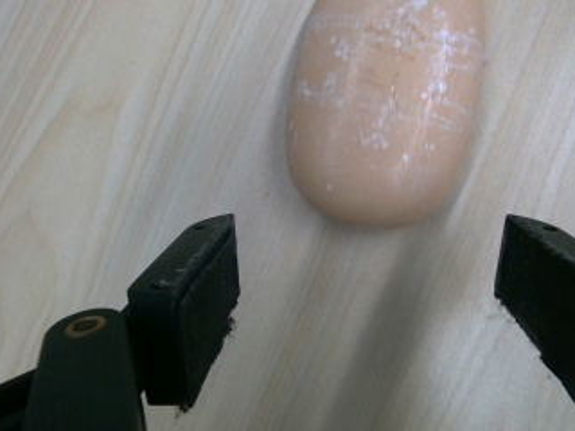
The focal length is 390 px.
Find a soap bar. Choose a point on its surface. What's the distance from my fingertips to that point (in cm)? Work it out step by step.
Where the fingertips would meet: pixel (367, 241), depth ≈ 11.4 cm
Soap bar: pixel (385, 87), depth ≈ 11.2 cm
Forward = object depth - fingertip depth = 11.2 - 11.4 = -0.2 cm
Right of the fingertips ≈ 0.5 cm
Down from the fingertips ≈ -4.4 cm
Distance = √(forward² + right² + down²) = √((-0.2)² + 0.5² + (-4.4)²) = 4.4 cm
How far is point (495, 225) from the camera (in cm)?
13.5
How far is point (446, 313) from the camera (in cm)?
13.4
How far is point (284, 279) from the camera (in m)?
0.138
